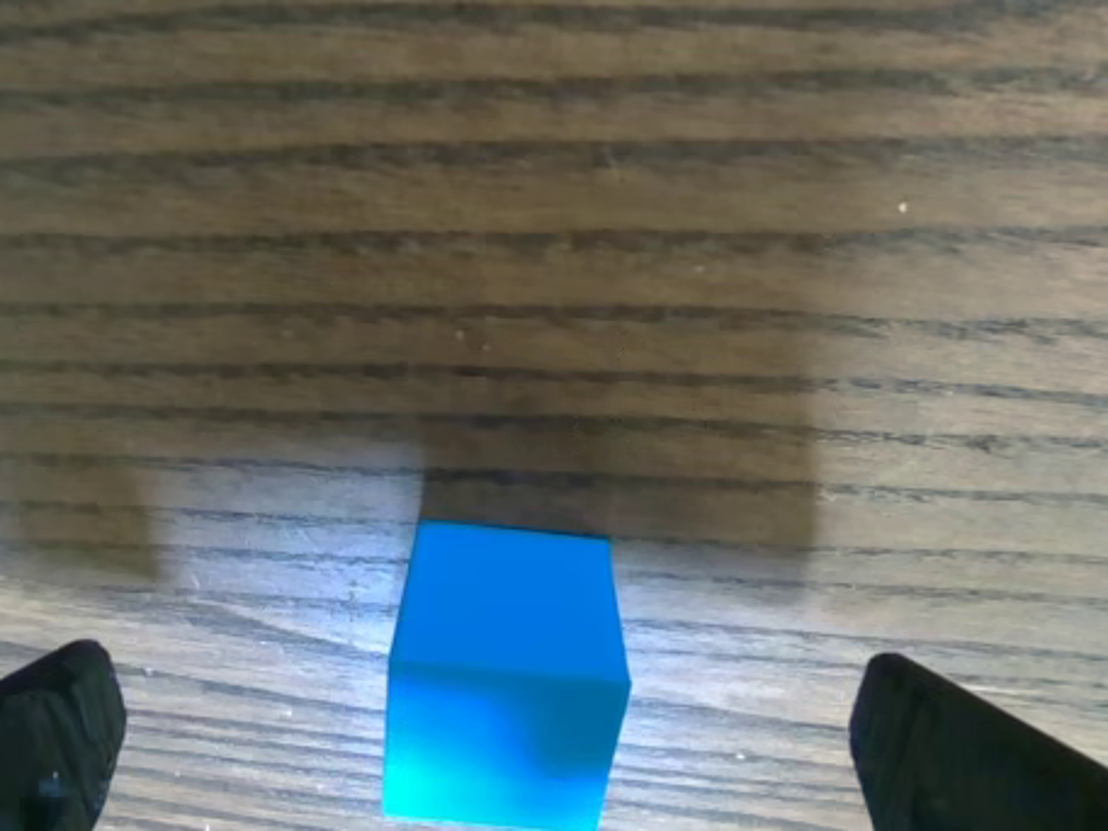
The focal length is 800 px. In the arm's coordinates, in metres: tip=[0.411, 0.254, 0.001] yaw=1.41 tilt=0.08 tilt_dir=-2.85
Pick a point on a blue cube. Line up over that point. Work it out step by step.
Blue cube: at (506, 676)
Going straight down, the gripper lands at: (484, 689)
Error right in the image ≈ 0.002 m
Error up in the image ≈ 0.011 m
Image right, in the arm's axes = (cos(yaw), sin(yaw)) = (cos(1.41), sin(1.41)) = (0.160, 0.987)
Image up, in the arm's axes = (-sin(yaw), cos(yaw)) = (-0.987, 0.160)
Move = error right × image right + error up × image up = 0.002 × (0.160, 0.987) + 0.011 × (-0.987, 0.160) = (-0.011, 0.004) m
Target = tip + move = (0.411, 0.254) + (-0.011, 0.004) = (0.400, 0.258) m
Distance to move = √((-0.011)² + 0.004²) = 0.012 m
Lined up to begin with (within 0.02 m)? 0.012 < 0.02, so yes
